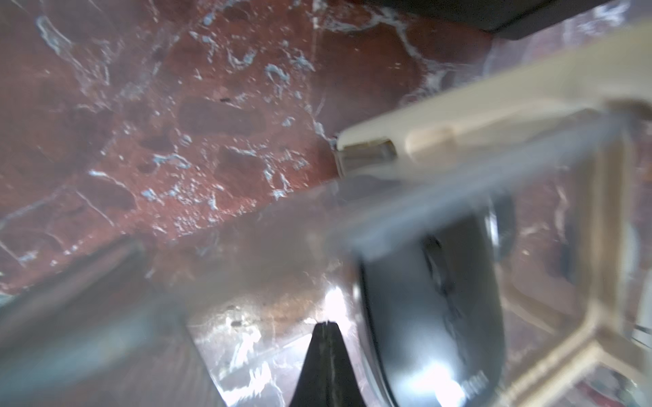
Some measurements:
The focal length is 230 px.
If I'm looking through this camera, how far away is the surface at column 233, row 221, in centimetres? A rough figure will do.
about 17 cm
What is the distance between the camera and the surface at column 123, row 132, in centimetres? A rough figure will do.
about 14 cm
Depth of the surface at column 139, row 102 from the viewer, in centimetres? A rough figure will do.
about 14 cm
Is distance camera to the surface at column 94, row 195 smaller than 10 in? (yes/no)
yes
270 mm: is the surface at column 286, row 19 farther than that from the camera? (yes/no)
no
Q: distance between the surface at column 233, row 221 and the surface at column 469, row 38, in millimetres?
about 256 mm
